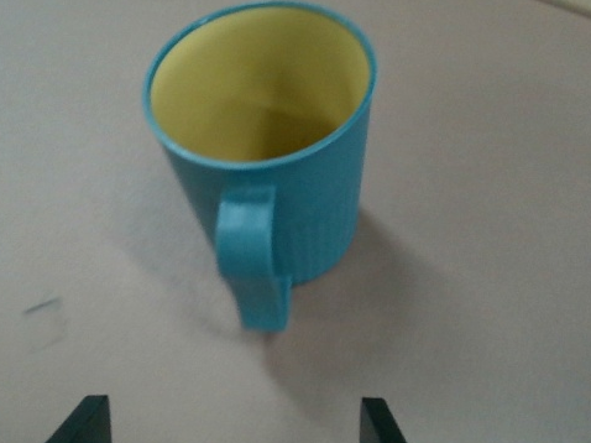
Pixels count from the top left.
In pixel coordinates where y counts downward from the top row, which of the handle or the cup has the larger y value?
the handle
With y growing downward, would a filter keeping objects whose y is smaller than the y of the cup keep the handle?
no
